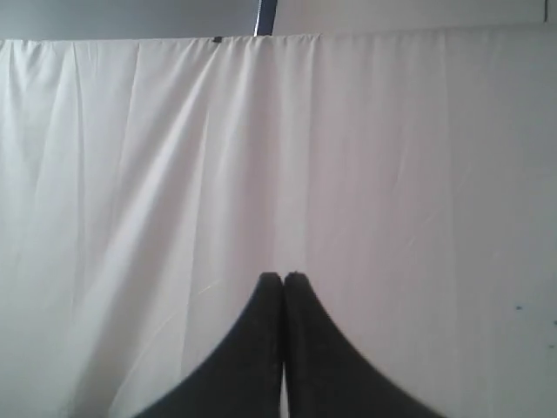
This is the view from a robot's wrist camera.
3D dist point (194, 254) to point (256, 392): 50.1 cm
point (153, 161) distance to camera: 60.5 cm
measured depth of point (256, 392): 6.5 cm
measured depth of point (538, 107): 53.4 cm
straight-line distance point (538, 107) to point (153, 161): 50.5 cm
point (194, 254) depth (from camera): 55.2 cm
point (348, 318) camera depth: 50.8 cm
